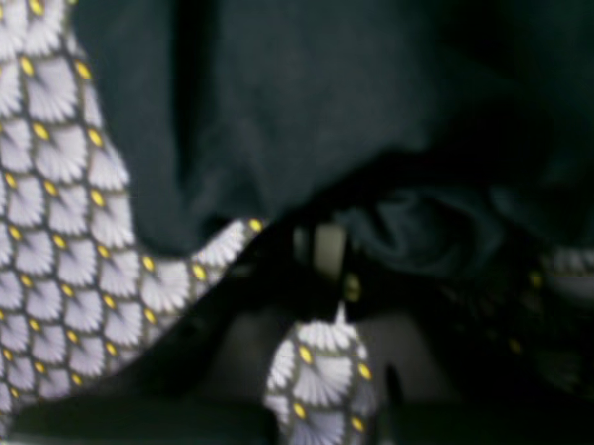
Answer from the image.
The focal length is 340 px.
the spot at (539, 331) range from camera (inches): 4.2
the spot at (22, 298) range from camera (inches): 8.1
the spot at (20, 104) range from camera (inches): 6.8
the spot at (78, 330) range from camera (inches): 7.7
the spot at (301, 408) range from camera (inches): 5.9
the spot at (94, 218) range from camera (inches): 6.8
